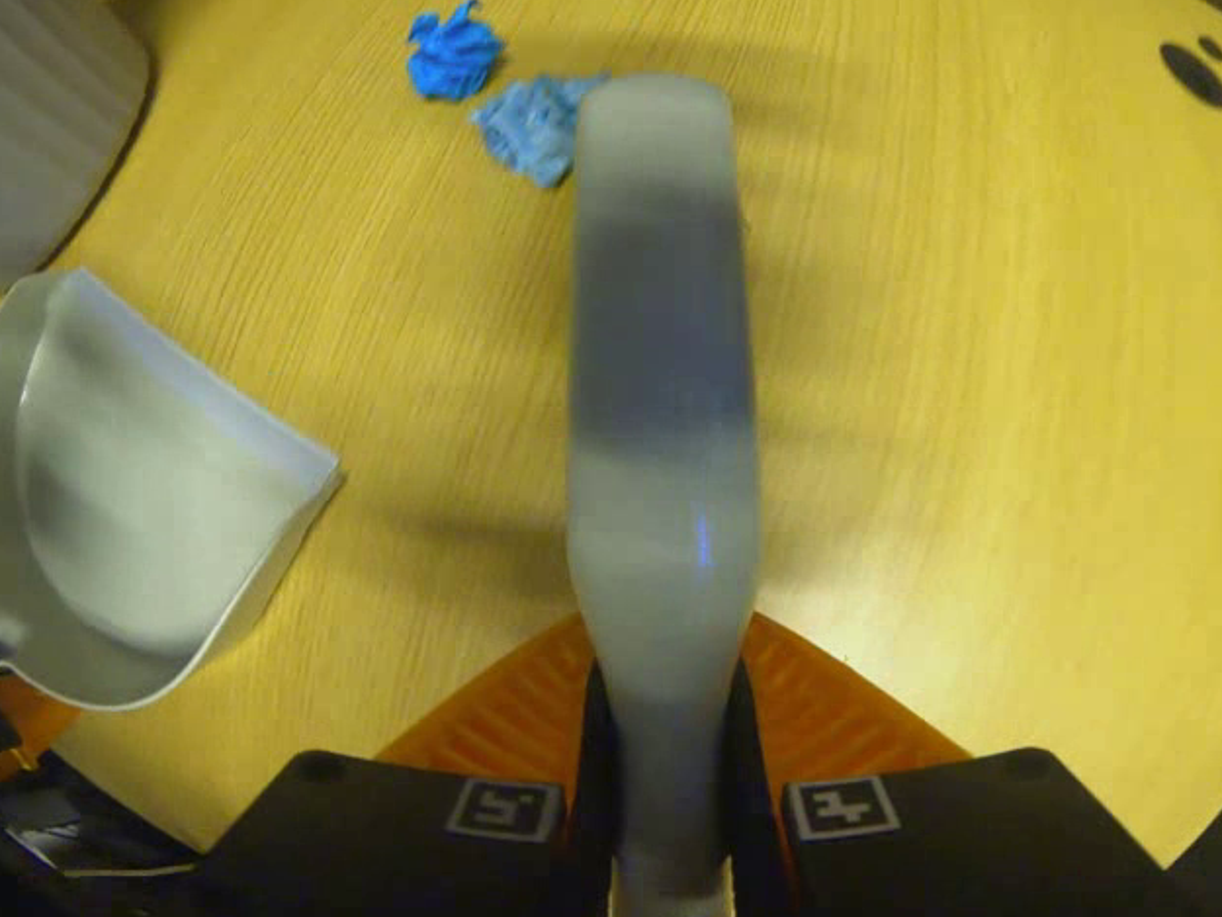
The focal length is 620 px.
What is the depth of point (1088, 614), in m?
0.165
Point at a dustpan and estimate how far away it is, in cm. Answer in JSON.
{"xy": [126, 497], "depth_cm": 17.8}
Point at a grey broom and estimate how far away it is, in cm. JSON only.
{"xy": [659, 341], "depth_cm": 10.5}
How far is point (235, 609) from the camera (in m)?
0.155
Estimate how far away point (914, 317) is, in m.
0.185
